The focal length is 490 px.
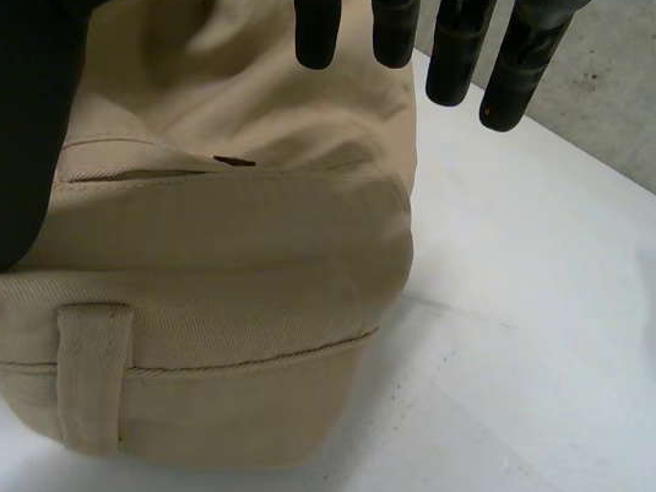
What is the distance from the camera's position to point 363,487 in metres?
0.152

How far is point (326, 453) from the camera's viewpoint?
0.155m

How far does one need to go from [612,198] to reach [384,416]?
44.3cm

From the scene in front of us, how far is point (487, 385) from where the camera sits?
209mm

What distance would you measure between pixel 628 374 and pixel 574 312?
0.136ft

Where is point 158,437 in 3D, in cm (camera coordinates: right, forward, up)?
(-4.6, 12.9, -5.2)

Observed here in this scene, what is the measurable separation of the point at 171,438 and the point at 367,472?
0.210 feet

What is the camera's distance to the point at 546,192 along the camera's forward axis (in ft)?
1.408

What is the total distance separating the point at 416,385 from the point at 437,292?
0.064 meters

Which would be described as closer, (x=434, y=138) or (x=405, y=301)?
(x=405, y=301)

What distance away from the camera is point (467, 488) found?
167 millimetres

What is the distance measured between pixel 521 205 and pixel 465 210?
74 mm

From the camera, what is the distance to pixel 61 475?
0.388 feet

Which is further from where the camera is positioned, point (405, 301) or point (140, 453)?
point (405, 301)

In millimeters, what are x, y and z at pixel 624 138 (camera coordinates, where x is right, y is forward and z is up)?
(361, 603, 132)

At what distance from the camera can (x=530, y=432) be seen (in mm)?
199

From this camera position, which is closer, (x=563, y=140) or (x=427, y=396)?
(x=427, y=396)

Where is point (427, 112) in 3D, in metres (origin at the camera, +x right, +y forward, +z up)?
(0.094, 0.463, 0.127)

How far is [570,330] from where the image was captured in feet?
0.886

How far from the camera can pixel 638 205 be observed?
526 millimetres

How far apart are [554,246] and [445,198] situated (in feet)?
0.286

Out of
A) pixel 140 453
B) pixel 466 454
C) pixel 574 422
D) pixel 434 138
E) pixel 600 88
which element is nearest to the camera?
pixel 140 453

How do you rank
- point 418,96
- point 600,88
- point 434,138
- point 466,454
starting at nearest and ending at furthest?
point 466,454, point 434,138, point 418,96, point 600,88
